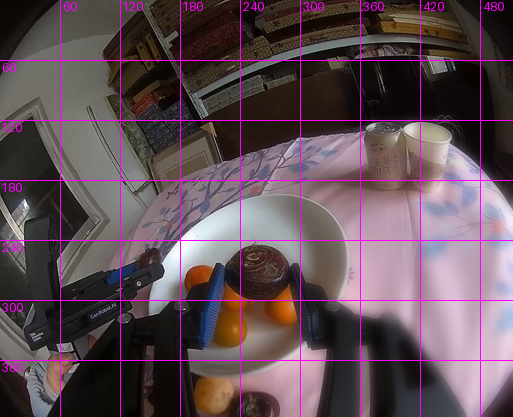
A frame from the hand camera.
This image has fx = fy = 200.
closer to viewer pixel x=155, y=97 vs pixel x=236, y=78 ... pixel x=236, y=78
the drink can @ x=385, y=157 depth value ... 215 mm
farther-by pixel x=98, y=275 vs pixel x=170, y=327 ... 117 mm
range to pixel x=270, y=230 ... 280 mm
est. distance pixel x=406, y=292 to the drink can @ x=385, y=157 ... 171 mm
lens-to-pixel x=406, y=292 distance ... 139 mm
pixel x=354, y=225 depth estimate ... 231 mm
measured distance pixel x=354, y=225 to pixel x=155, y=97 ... 1603 mm
